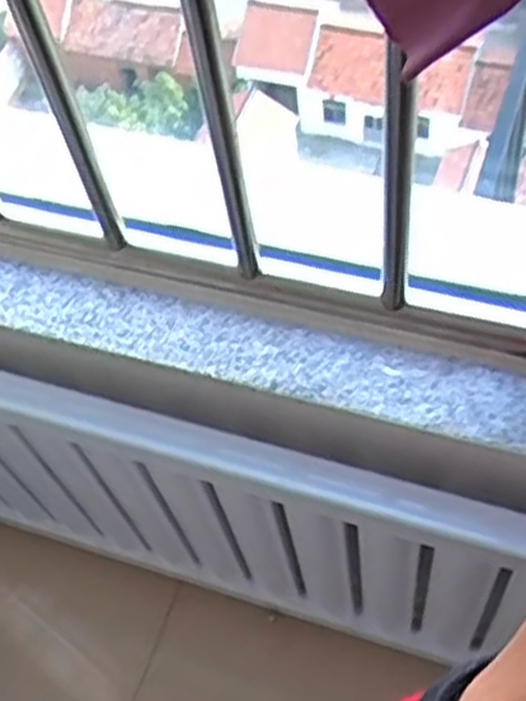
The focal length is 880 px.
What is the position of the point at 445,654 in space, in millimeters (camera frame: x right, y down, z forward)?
(262, 438, 1236)

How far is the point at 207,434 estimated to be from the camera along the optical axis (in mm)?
902

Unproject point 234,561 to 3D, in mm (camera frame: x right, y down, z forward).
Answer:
(-41, 306, 1253)

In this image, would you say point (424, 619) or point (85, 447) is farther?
point (424, 619)

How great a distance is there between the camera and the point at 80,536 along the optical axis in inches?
54.79

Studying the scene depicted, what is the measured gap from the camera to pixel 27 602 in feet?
7.860

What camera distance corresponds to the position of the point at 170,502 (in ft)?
3.680

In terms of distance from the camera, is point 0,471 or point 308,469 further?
point 0,471

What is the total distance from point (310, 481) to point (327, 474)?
1.9cm

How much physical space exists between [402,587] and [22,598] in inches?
58.00

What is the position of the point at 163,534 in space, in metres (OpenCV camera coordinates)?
(-0.144, 0.266, 1.257)

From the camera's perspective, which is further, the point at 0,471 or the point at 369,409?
the point at 0,471

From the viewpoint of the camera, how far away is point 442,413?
824mm

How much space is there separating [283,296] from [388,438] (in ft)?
0.607

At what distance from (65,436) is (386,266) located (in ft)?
1.509

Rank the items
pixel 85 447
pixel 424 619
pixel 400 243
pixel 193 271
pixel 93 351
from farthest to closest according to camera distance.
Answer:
1. pixel 424 619
2. pixel 85 447
3. pixel 93 351
4. pixel 193 271
5. pixel 400 243

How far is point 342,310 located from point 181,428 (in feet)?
0.747

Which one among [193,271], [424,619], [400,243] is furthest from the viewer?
[424,619]

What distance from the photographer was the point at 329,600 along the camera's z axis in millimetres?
1266

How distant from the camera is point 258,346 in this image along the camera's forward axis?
88.9cm

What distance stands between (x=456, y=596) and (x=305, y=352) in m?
0.499

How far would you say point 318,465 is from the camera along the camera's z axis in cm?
87.8

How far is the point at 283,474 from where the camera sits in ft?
2.832
